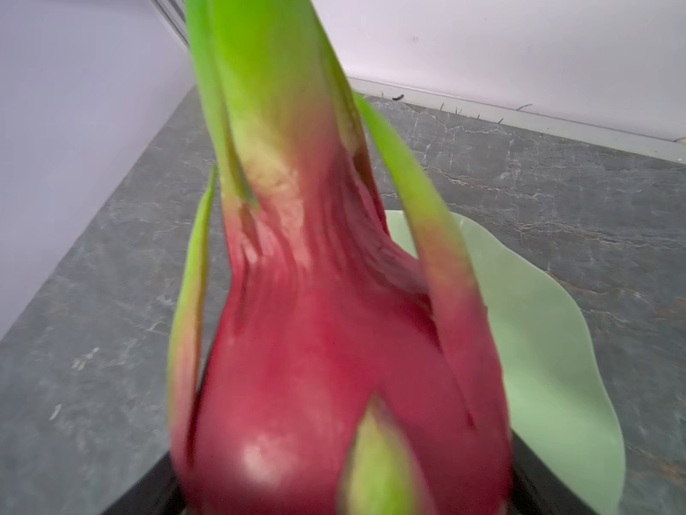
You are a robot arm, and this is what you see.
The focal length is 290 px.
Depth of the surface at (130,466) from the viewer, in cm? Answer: about 28.1 cm
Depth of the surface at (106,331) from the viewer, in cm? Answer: about 34.6 cm
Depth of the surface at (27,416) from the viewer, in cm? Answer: about 33.9 cm
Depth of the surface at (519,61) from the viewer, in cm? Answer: about 26.3 cm
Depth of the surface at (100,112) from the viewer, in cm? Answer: about 44.1 cm
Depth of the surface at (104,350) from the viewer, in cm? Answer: about 33.7 cm
